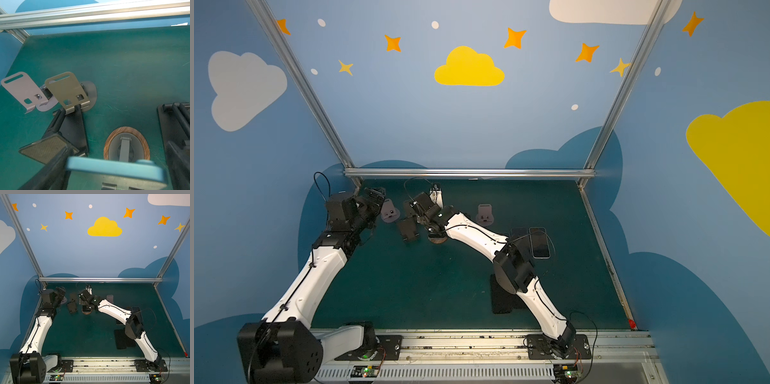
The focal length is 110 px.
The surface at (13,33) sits 19 inches from the camera.
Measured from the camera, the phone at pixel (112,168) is 3 inches away.
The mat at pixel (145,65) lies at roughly 10 inches from the camera.
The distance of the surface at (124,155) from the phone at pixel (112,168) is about 5 inches.
